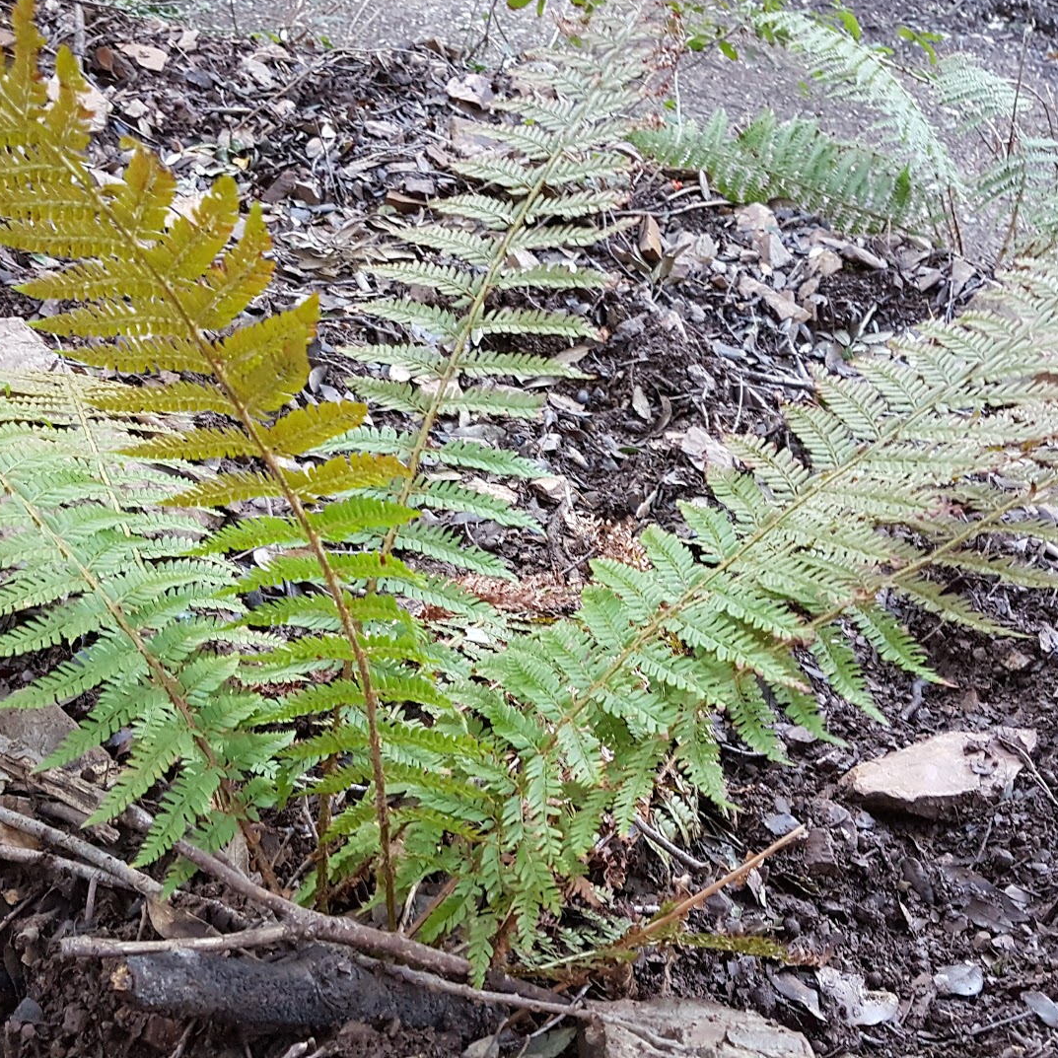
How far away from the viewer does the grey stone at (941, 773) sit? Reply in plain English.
Looks like 32.1 in.
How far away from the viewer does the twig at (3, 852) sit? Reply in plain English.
Looks like 25.4 in.
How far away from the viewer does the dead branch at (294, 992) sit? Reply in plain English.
Looks like 24.0 in.
